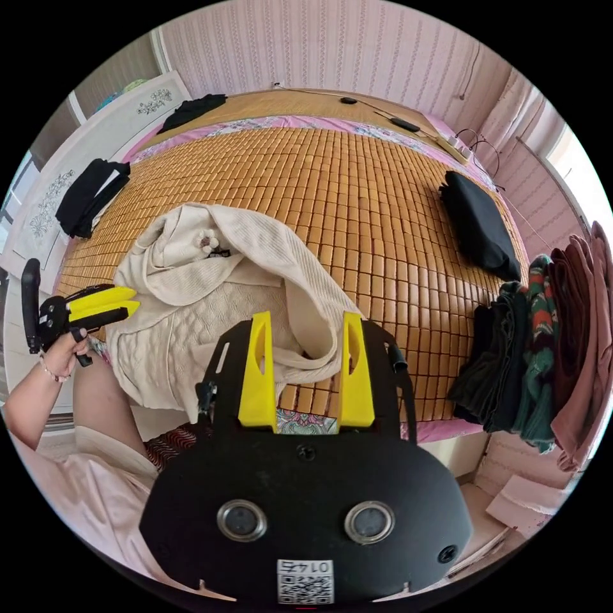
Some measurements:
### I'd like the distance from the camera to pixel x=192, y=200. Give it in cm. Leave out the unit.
33.7

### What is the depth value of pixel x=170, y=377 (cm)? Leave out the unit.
22.9

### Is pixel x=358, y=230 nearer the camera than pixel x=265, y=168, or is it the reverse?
pixel x=358, y=230

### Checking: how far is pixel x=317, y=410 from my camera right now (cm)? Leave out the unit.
23.8

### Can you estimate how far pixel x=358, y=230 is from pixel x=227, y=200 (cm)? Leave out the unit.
29.4

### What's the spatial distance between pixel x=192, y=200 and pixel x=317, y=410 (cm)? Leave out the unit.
52.3

